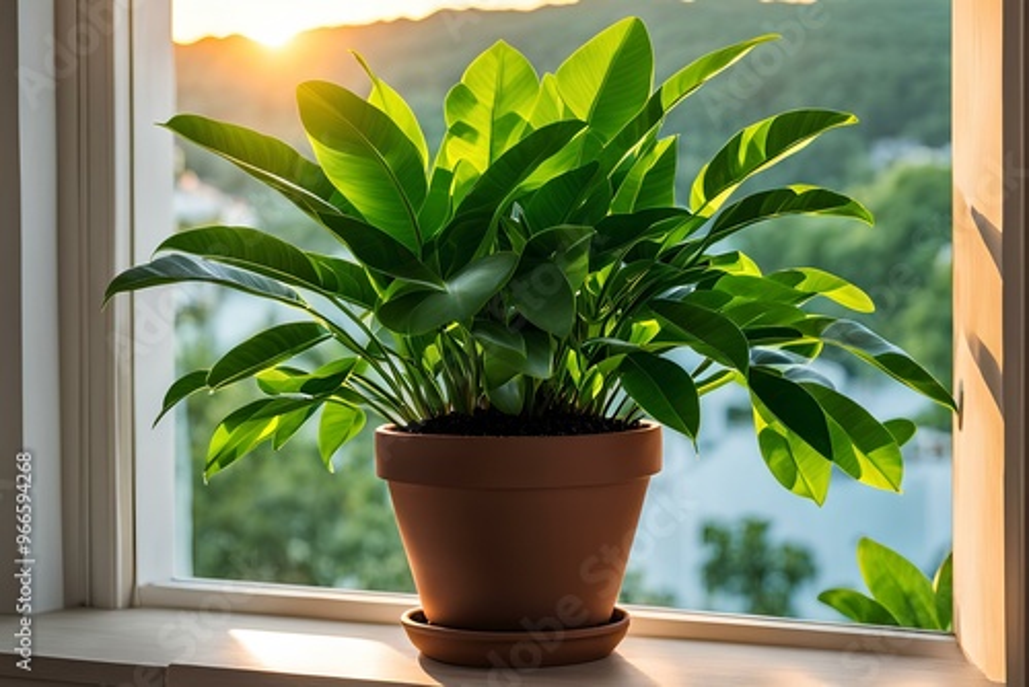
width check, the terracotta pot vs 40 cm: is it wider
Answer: nope
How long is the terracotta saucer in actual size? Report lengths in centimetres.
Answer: 15 cm
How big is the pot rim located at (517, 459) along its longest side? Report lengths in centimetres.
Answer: 20 cm
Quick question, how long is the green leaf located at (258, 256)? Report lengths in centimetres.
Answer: 14 cm
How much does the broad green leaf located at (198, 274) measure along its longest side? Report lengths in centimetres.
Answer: 13 cm
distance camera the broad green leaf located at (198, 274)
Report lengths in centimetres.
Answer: 124 cm
